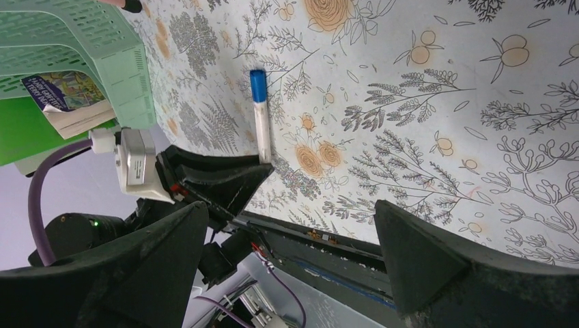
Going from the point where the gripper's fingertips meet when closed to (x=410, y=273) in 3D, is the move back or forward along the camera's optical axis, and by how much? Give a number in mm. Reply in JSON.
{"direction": "back", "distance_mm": 47}

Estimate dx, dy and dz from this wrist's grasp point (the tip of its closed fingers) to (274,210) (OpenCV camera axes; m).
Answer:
(-0.029, 0.054, 0.350)

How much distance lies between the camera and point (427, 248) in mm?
89

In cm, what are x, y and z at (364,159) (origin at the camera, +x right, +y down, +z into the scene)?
(6.4, -0.7, 26.1)

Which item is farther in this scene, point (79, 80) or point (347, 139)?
point (79, 80)

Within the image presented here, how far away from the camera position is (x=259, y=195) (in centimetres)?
51.4

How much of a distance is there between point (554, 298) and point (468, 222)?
0.187 m

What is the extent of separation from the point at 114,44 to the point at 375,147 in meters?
0.510

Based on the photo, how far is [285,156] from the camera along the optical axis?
367 millimetres

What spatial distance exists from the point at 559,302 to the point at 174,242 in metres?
0.104

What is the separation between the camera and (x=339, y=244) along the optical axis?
1.310ft

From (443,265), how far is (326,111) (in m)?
0.200

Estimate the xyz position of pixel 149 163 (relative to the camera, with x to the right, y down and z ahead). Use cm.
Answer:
(-12.9, -0.3, 26.5)

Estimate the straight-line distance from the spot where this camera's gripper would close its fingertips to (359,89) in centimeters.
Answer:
11.8

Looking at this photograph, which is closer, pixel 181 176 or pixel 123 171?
pixel 123 171

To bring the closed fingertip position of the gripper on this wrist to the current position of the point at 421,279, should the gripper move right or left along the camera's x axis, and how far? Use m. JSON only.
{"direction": "right", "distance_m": 0.042}

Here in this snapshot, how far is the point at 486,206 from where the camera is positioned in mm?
195

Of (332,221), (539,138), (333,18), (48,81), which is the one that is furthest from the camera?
(48,81)

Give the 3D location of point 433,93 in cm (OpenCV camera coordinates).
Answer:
(8.7, -4.6, 18.1)

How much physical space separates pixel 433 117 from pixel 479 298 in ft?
0.482

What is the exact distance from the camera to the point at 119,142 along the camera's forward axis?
10.21 inches

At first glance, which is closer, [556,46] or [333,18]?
[556,46]

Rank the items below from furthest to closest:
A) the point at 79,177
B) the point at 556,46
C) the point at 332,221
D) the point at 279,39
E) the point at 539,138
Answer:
the point at 79,177 → the point at 332,221 → the point at 279,39 → the point at 539,138 → the point at 556,46

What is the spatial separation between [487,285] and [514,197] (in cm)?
14.9

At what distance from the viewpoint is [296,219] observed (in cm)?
45.0

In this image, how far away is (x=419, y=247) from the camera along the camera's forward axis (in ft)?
0.312

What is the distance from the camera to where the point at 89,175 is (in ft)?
2.654
